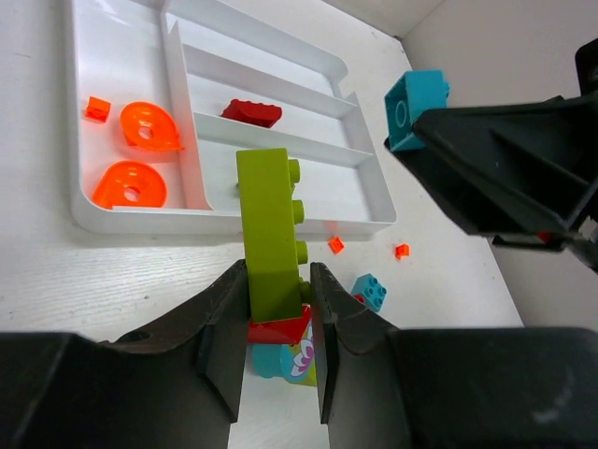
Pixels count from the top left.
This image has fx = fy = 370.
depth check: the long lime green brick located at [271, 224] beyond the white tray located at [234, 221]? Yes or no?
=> no
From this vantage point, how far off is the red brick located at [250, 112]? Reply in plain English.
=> I'd estimate 36.9 cm.
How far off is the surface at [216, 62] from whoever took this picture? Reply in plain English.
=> The camera is 38.5 cm from the surface at [216, 62].
